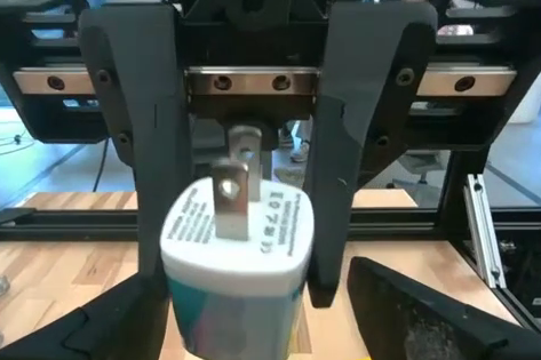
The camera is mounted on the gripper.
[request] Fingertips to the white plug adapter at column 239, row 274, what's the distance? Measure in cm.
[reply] The white plug adapter at column 239, row 274 is 4.1 cm away.
